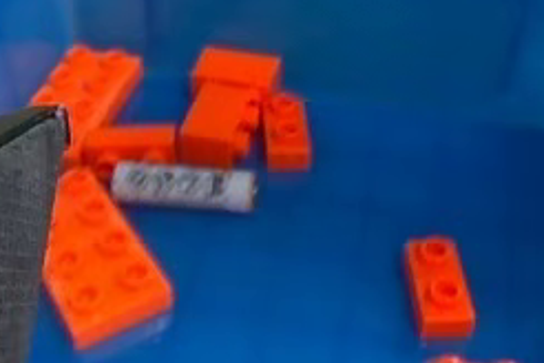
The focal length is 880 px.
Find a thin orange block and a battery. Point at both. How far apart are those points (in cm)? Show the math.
Thin orange block: pixel (105, 286), depth ≈ 25.1 cm
Battery: pixel (140, 182), depth ≈ 28.3 cm
Offset in the image plane ≈ 2.6 cm
Depth offset = 28.3 - 25.1 = 3.2 cm
Total distance = sqrt(offset in the image plane^2 + depth offset^2) = sqrt(2.6^2 + 3.2^2) = 4.1 cm
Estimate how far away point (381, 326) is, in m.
0.254
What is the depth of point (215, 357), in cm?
24.4
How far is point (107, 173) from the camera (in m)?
0.295
